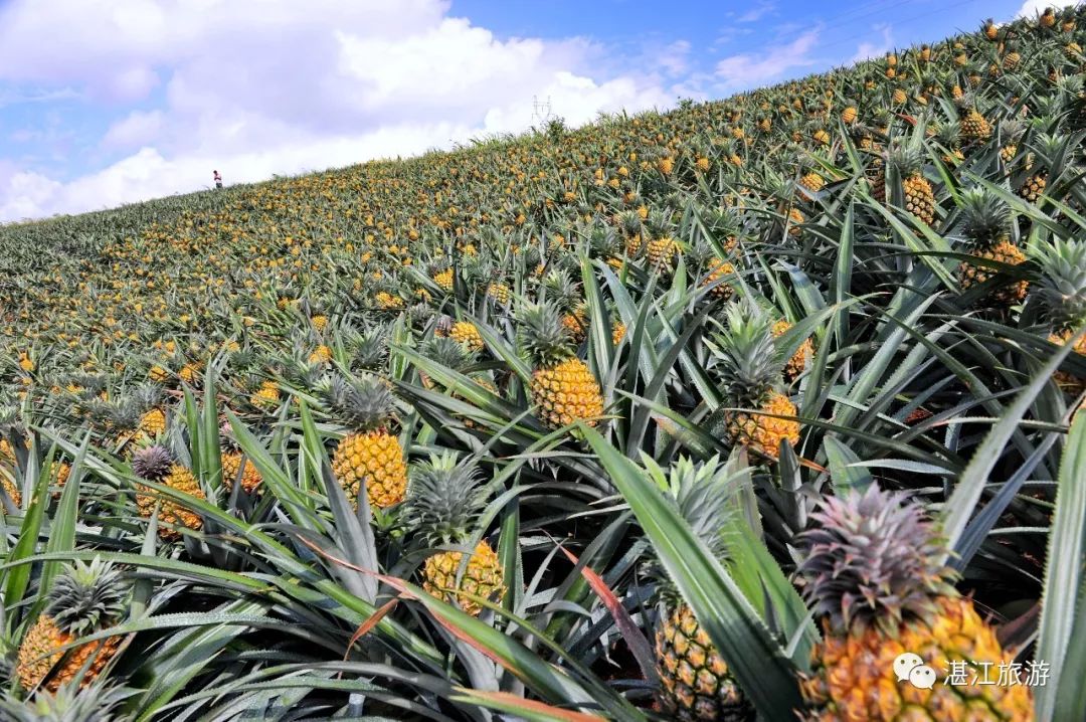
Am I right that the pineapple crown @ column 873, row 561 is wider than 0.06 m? yes
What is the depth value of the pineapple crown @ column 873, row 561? 0.473 m
